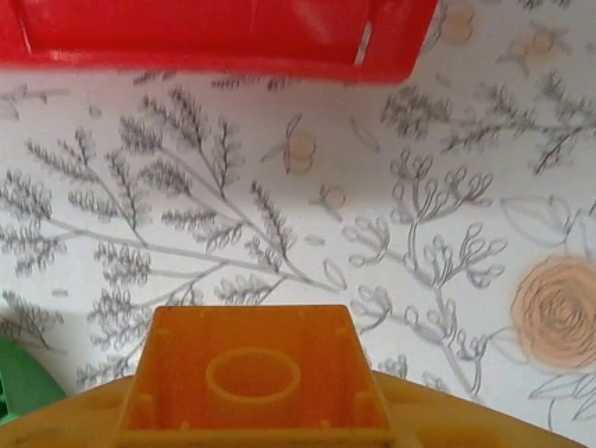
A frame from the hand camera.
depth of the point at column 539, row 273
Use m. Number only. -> 0.194
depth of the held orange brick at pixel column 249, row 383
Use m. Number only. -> 0.093
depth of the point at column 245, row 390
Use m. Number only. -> 0.093
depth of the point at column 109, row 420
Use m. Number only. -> 0.073
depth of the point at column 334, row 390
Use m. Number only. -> 0.096
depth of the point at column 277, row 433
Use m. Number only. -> 0.069
